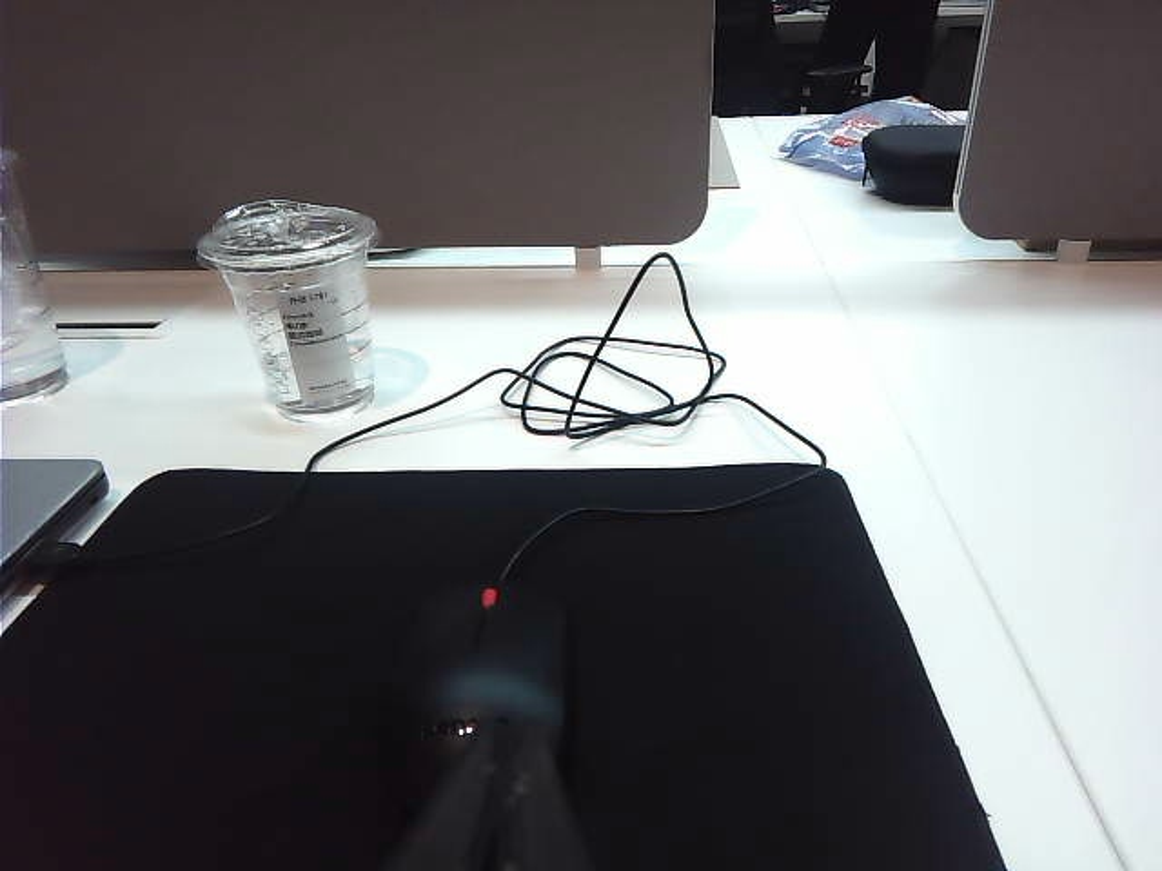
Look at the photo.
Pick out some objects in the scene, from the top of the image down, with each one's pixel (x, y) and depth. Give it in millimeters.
- gray desk divider panel: [135, 124], 676 mm
- gray desk divider panel: [1064, 127], 631 mm
- blue white plastic bag: [832, 144], 1027 mm
- black case: [906, 164], 838 mm
- clear plastic cup: [295, 274], 437 mm
- clear plastic cup: [31, 354], 524 mm
- silver laptop: [40, 499], 392 mm
- black computer mouse: [483, 659], 272 mm
- black mouse pad: [748, 688], 299 mm

